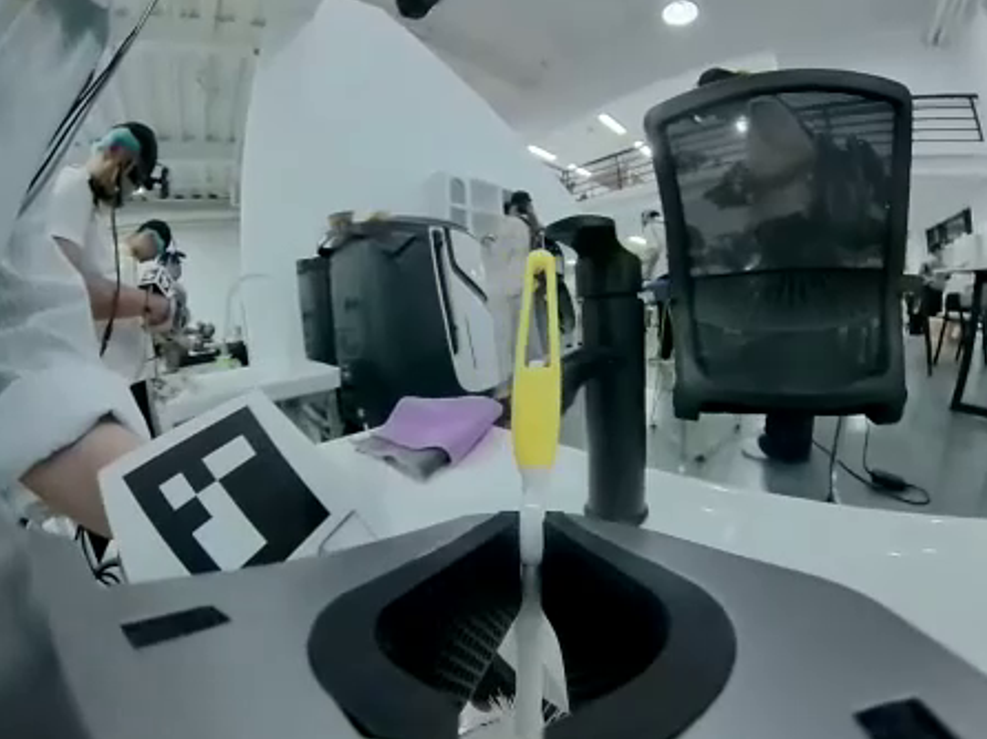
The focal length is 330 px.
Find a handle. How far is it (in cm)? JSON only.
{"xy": [534, 381], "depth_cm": 11.3}
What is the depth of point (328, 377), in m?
0.879
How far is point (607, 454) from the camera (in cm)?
20.5
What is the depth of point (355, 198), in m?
2.013
